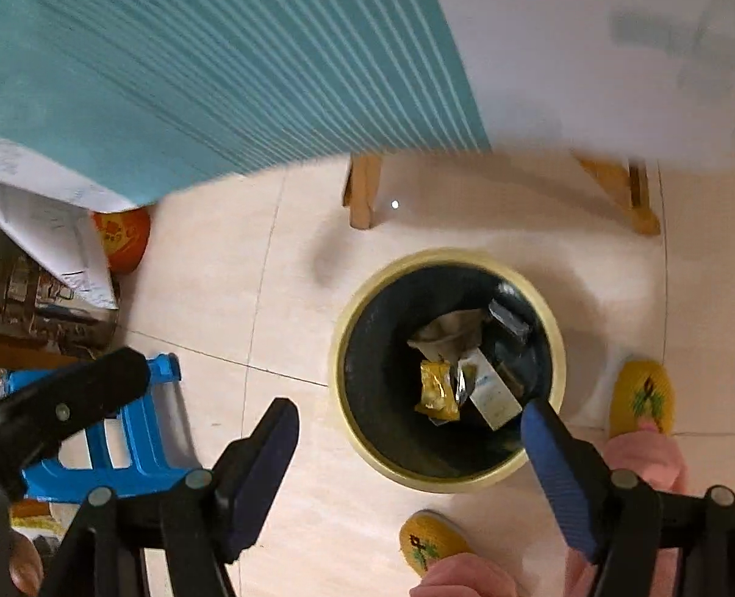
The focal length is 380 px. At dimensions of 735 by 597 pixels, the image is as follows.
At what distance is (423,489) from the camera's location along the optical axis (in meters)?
0.319

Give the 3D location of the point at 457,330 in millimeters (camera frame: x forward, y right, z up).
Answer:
(497, 122, -44)

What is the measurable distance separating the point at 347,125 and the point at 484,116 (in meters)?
0.044

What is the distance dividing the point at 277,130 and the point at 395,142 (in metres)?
0.042

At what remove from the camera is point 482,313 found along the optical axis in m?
0.491

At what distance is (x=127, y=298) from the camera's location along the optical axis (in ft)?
3.630

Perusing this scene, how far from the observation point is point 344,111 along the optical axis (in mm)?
104

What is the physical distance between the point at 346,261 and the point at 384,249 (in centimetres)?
7.9

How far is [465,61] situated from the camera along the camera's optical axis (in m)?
0.073

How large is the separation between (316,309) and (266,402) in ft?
0.743

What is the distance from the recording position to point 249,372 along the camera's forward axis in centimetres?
77.3

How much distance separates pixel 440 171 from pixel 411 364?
1.171 ft

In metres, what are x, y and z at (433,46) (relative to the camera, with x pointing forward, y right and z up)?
(0.070, 0.013, 0.058)

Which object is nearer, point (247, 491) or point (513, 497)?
point (247, 491)

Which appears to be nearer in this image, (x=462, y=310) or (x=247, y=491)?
(x=247, y=491)

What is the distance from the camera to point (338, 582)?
1.970 feet

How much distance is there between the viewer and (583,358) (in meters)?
0.486

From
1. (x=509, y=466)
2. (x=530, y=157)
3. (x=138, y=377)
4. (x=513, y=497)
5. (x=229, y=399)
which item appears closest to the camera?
(x=138, y=377)

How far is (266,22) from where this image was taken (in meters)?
0.068

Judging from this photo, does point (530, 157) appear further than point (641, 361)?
Yes

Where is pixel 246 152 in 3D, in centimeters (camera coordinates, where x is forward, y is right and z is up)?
(13.9, -5.1, 5.9)

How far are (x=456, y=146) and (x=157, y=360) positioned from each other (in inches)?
38.86

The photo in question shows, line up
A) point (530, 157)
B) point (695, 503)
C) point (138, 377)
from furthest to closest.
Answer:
point (530, 157) → point (138, 377) → point (695, 503)
